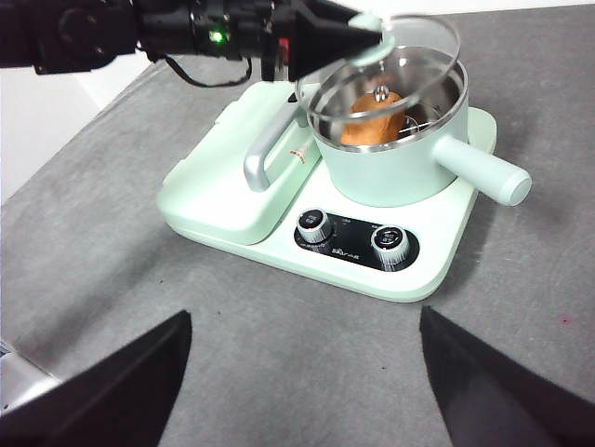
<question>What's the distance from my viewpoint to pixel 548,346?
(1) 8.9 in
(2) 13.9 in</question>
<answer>2</answer>
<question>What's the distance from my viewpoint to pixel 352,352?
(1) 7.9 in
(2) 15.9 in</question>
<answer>2</answer>
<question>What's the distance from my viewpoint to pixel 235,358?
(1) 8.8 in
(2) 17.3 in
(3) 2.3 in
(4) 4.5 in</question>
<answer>2</answer>
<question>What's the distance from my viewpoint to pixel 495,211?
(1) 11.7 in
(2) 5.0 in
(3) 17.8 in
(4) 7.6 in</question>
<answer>3</answer>
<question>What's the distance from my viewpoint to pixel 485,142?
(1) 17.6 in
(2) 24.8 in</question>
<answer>1</answer>
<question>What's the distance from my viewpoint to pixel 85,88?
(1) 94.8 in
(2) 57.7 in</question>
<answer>2</answer>
